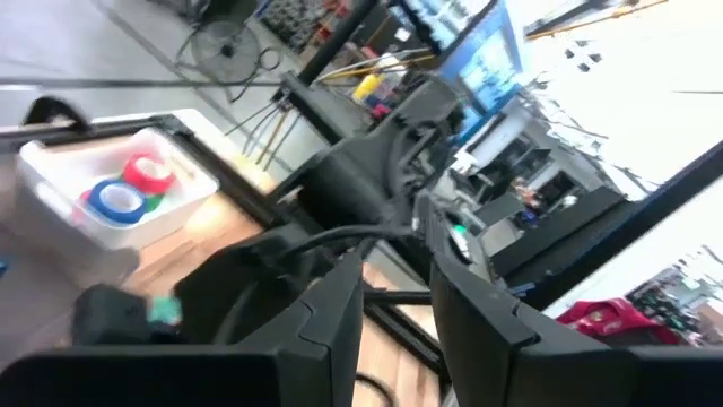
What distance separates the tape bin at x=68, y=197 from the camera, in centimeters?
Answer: 38 centimeters.
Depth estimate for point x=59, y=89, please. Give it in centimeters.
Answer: 196 centimeters.
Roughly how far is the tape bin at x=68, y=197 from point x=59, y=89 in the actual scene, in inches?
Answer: 85 inches.
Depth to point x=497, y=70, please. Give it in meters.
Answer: 1.09 meters.
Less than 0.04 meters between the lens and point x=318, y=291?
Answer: No.
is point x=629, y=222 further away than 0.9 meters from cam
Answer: No.
